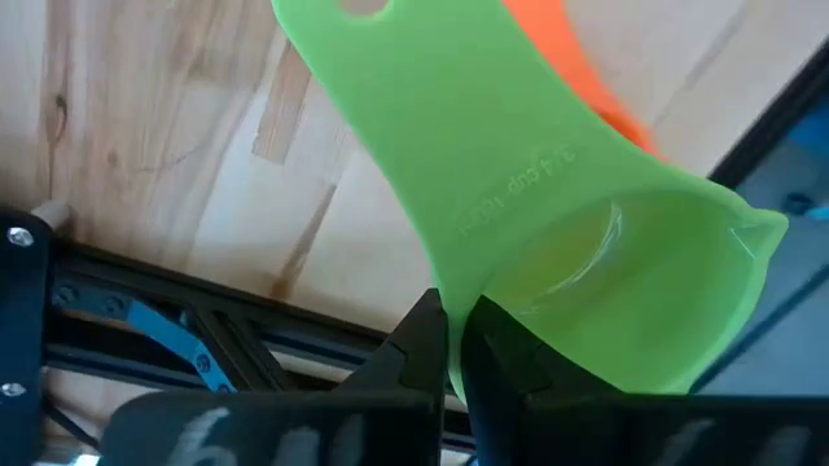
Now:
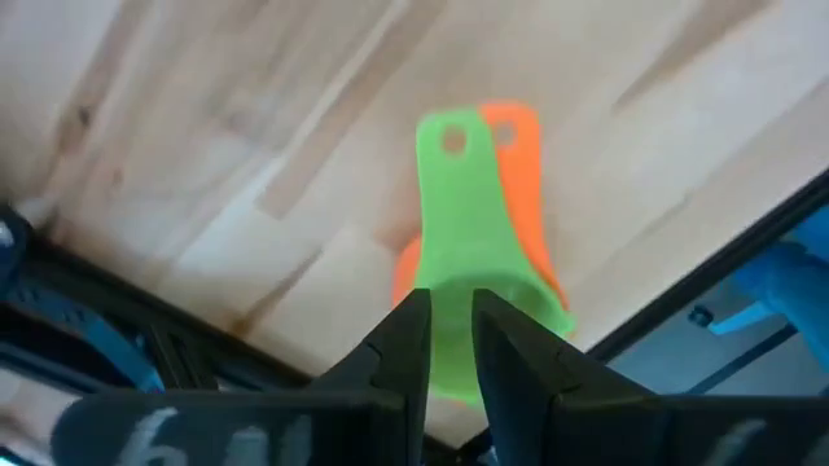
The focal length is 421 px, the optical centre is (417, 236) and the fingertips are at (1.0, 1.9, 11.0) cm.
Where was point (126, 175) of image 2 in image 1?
[120, 154]
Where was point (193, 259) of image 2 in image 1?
[211, 229]
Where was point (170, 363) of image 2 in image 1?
[218, 338]
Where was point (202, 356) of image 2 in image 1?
[248, 325]
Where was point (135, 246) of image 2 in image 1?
[153, 228]
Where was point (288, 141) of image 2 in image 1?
[261, 75]
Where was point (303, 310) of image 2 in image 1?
[335, 261]
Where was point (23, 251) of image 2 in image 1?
[48, 251]
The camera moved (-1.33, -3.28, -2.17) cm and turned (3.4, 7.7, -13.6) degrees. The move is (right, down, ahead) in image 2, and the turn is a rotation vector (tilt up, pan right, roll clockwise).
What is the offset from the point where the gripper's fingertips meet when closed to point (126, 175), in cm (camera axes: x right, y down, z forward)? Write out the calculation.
Same point in image 1: (120, 154)
Lens distortion: small
Without the rotation = (120, 154) rotated by (-3.4, -7.7, 13.6) degrees = (61, 91)
Shift in y = 91 - 175 = -84 px
Pixels from centre = 91 - 236 = -145 px
Depth = (focal length · move down - pixels from centre · move ahead) / shift = (421 · (-3.28) - (-145) · (-2.17)) / (-84) = (-1380.88 - 314.65) / (-84) = -1695.53 / (-84) = 20.2 cm
Right of the camera ≈ -14.1 cm
Down from the camera ≈ -3.0 cm
From the fingertips = (right, down, depth) - fingertips = (-14.1, -3.0, 20.2) - (1.0, 1.9, 11.0) = (-15.1, -4.9, 9.2) cm
Between the fingers? no
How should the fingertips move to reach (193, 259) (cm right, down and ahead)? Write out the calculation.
Same point in image 1: (211, 229)
Lens distortion: small
Without the rotation = (211, 229) rotated by (-3.4, -7.7, 13.6) degrees = (142, 195)
Shift in y = 195 - 259 = -64 px
Pixels from centre = 195 - 236 = -41 px
Depth = (focal length · move down - pixels from centre · move ahead) / shift = (421 · (-3.28) - (-41) · (-2.17)) / (-64) = (-1380.88 - 88.97) / (-64) = -1469.85 / (-64) = 23.0 cm
Right of the camera = (x - centre x) · depth / focal length = (193 - 417) · 23.0 / 421 = -12.2 cm
Down from the camera = (y - centre y) · depth / focal length = (259 - 236) · 23.0 / 421 = 1.3 cm
From the fingertips = (right, down, depth) - fingertips = (-12.2, 1.3, 23.0) - (1.0, 1.9, 11.0) = (-13.2, -0.6, 12.0) cm
Between the fingers? no
